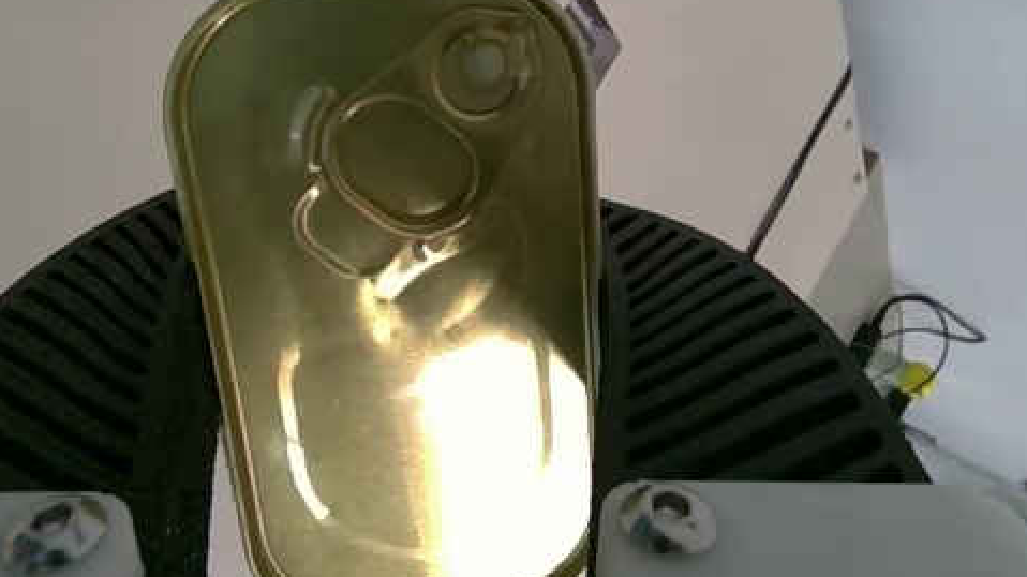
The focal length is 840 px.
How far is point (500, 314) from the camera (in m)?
0.113
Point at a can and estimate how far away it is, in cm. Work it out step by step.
Location: (382, 129)
Endpoints: (206, 313), (597, 279)
Apparent size = √((597 - 206)² + (313 - 279)²) = 392 px
Physical size ≈ 5.2 cm
Depth = focal length · physical size / apparent size = 840 · 5.2 / 392 = 11.1 cm
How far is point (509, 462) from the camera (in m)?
0.117
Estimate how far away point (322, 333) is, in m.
0.112
